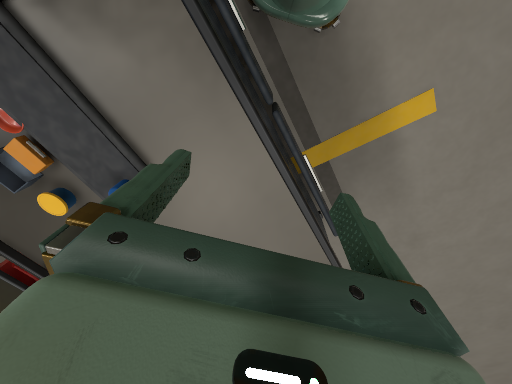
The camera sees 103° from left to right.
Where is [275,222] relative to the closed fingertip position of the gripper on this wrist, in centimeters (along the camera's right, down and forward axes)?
(6.4, 11.6, 58.6)

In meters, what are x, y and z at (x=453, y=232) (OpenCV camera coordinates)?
(1.723, 0.353, 1.782)

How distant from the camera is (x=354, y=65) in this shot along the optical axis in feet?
3.934

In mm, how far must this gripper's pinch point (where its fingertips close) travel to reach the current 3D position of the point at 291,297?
103

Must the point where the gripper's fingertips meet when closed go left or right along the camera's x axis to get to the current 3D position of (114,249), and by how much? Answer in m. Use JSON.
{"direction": "left", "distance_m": 0.043}

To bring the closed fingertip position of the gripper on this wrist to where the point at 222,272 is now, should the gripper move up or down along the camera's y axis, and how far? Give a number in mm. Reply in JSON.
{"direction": "down", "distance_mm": 28}

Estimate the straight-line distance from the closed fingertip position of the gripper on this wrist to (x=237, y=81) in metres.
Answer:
0.412

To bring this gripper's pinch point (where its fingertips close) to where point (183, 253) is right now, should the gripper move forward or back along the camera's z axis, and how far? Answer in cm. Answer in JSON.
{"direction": "back", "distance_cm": 9.5}

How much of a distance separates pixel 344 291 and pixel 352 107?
1504mm

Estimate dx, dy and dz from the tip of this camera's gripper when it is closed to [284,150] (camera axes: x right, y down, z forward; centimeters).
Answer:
(17.4, -25.6, 113.7)

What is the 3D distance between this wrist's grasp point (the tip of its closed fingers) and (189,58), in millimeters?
492

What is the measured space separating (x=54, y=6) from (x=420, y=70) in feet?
5.302

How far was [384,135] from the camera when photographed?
4.575ft

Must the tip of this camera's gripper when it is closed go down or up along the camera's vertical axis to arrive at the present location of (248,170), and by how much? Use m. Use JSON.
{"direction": "up", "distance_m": 0.061}

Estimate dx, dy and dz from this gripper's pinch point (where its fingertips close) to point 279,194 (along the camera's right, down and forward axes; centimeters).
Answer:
(7.1, 1.4, 52.3)

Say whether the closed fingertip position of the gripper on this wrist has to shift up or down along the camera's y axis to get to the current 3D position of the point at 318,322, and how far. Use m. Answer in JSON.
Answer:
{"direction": "down", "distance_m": 0.040}

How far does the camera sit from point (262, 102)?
133.7 cm

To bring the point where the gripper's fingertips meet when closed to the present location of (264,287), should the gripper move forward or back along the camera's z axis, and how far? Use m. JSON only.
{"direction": "back", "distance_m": 0.097}

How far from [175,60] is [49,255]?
56.7 centimetres

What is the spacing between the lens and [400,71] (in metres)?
1.199
